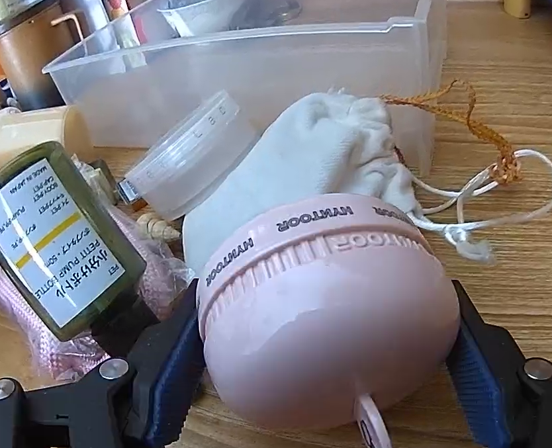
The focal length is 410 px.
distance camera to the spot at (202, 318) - 92 millimeters.
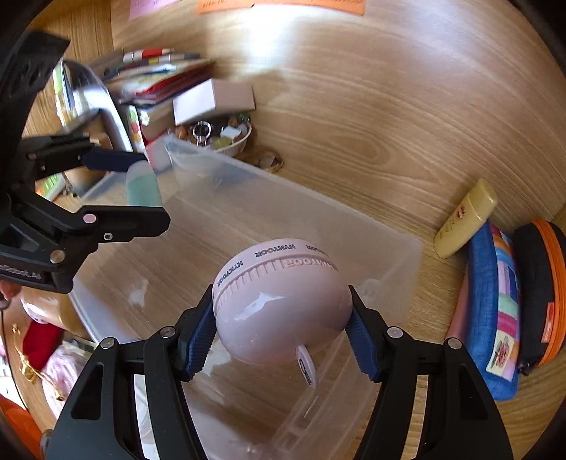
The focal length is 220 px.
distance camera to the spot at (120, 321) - 148 millimeters.
